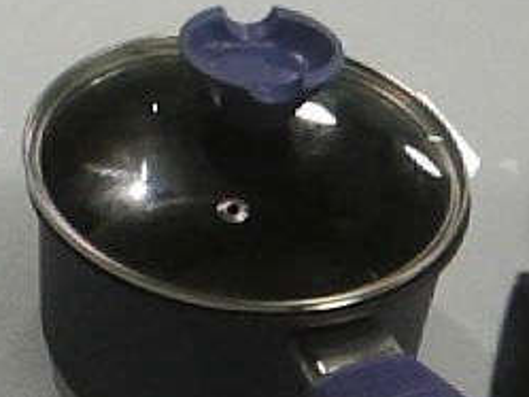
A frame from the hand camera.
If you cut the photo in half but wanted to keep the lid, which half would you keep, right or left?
Left.
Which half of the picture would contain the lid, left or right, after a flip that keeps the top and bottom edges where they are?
Right.
